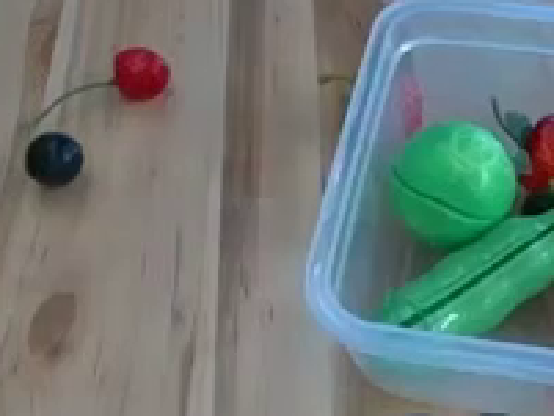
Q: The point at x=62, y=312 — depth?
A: ~37.0 cm
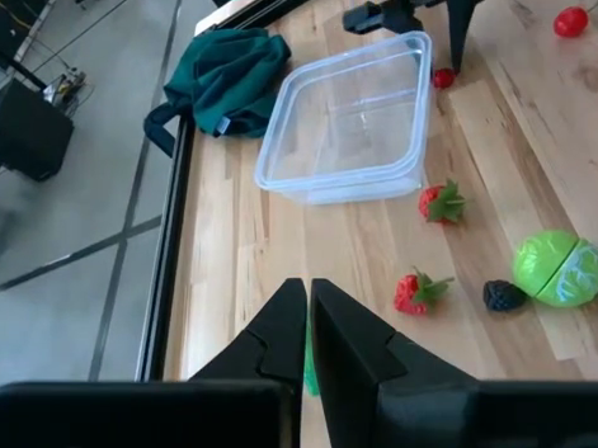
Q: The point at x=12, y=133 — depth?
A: ~292.1 cm
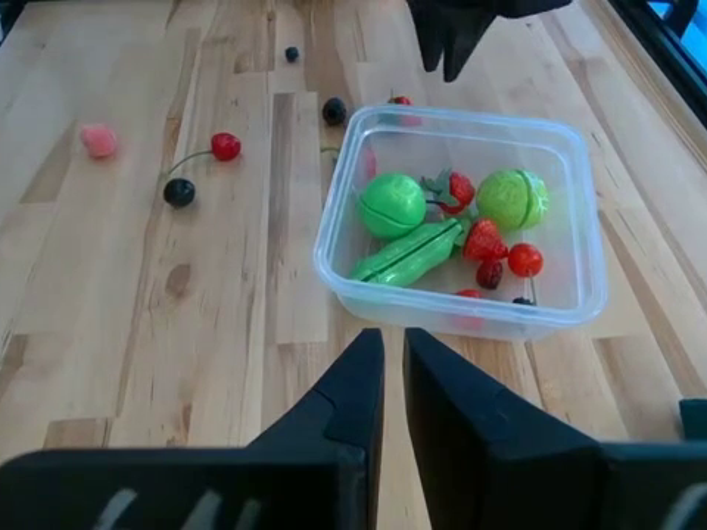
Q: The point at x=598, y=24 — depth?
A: ~61.2 cm
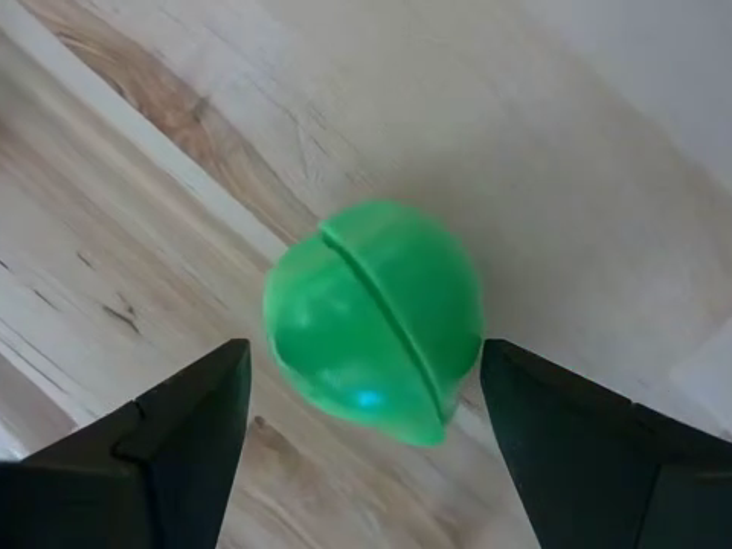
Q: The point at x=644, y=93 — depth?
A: ~14.0 cm
